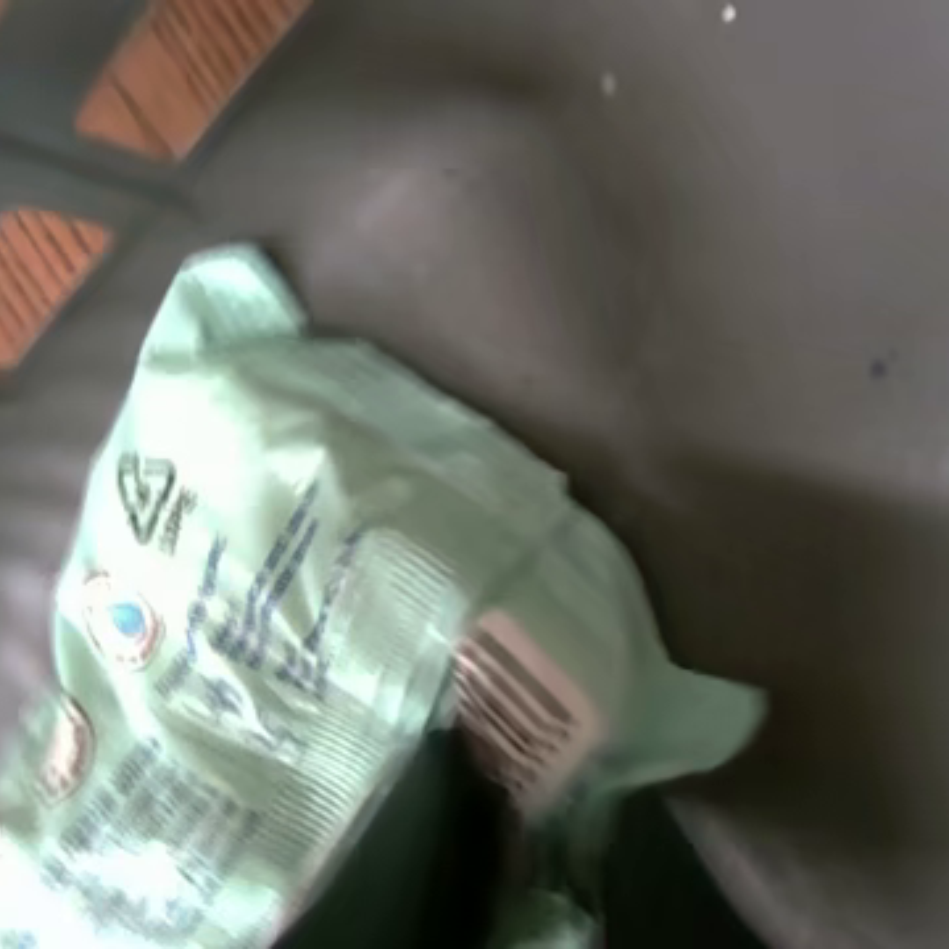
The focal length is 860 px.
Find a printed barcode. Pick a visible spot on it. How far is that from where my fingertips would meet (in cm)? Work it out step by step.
Where the fingertips would meet: at (520, 780), depth ≈ 9.5 cm
Printed barcode: at (528, 715), depth ≈ 7.9 cm
Forward = object depth − fingertip depth = 7.9 − 9.5 = -1.6 cm
Right of the fingertips ≈ 0.1 cm
Down from the fingertips ≈ -1.2 cm
Total distance = √(forward² + right² + down²) = √((-1.6)² + 0.1² + (-1.2)²) = 2.0 cm
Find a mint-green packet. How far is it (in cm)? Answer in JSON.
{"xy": [346, 583], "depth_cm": 8.7}
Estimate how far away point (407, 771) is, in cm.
8.1
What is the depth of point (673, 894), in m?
0.061
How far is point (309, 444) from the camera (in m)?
0.090
